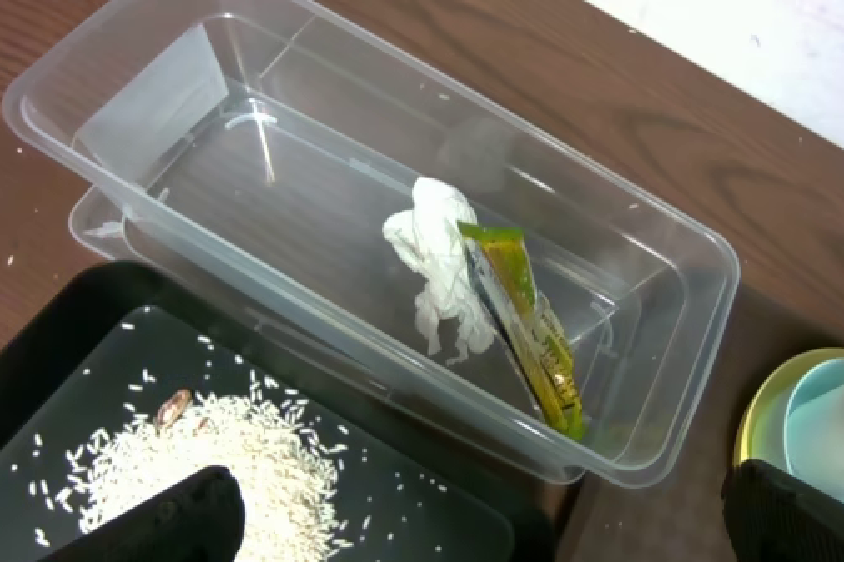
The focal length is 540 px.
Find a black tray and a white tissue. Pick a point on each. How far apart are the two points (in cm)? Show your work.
Black tray: at (35, 394), depth ≈ 27.2 cm
White tissue: at (421, 234), depth ≈ 31.2 cm
Offset across the image ≈ 21.0 cm
Depth offset = 31.2 − 27.2 = 4.0 cm
Total distance = √(offset across the image² + depth offset²) = √(21.0² + 4.0²) = 21.4 cm
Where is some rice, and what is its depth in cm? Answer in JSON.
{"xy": [147, 459], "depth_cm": 27.5}
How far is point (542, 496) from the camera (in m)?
0.31
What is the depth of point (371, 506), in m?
0.29
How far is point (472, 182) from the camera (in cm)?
33.3
